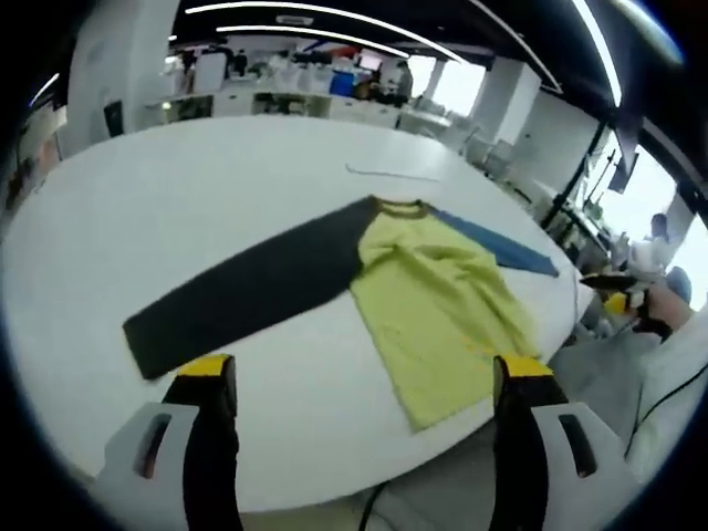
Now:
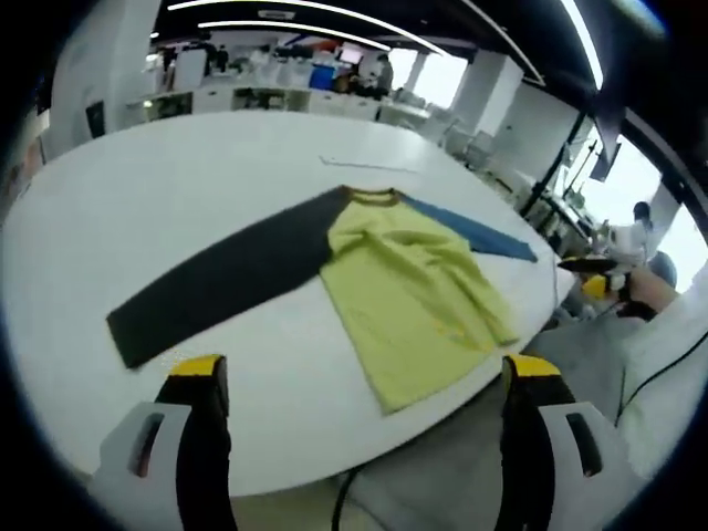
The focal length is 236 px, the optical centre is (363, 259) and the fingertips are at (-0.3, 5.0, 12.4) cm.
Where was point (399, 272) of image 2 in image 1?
[429, 287]
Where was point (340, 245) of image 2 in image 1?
[371, 258]
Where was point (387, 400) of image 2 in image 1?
[417, 417]
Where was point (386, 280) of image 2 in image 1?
[416, 294]
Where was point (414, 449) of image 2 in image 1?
[438, 468]
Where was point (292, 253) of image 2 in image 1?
[320, 263]
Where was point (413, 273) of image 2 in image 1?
[442, 288]
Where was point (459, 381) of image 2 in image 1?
[488, 397]
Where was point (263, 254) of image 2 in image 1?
[291, 265]
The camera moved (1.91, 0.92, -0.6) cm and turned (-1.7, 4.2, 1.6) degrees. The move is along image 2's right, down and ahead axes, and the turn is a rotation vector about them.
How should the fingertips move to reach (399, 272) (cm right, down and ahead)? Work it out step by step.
Match in image 1: (429, 287)
Lens distortion: too large to triangulate
Depth by eye ≈ 33.5 cm
Right of the camera = (x - centre x) · depth / focal length = (399 - 363) · 33.5 / 236 = 5.1 cm
Down from the camera = (y - centre y) · depth / focal length = (272 - 259) · 33.5 / 236 = 1.8 cm
From the fingertips = (right, down, depth) - fingertips = (5.1, 1.8, 33.5) - (-0.3, 5.0, 12.4) = (5.4, -3.2, 21.1) cm
Would closing now pinch that exact spot? no
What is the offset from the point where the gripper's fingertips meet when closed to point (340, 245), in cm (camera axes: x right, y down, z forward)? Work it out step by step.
Match in image 1: (371, 258)
Lens distortion: small
With the camera's turn undone = (371, 258) rotated by (1.7, -4.2, -1.6) degrees = (354, 251)
Parallax in x = 354 - 340 = 14 px
Pixels from centre = 354 - 363 = -9 px
Depth = (focal length · move right - pixels from centre · move ahead) / parallax = (236 · 1.91 - (-9) · (-0.6)) / 14 = (450.76 - 5.4) / 14 = 445.36 / 14 = 31.8 cm
Right of the camera = (x - centre x) · depth / focal length = (340 - 363) · 31.8 / 236 = -3.1 cm
Down from the camera = (y - centre y) · depth / focal length = (245 - 259) · 31.8 / 236 = -1.9 cm
From the fingertips = (right, down, depth) - fingertips = (-3.1, -1.9, 31.8) - (-0.3, 5.0, 12.4) = (-2.8, -6.9, 19.4) cm
Would closing now pinch that exact spot? no
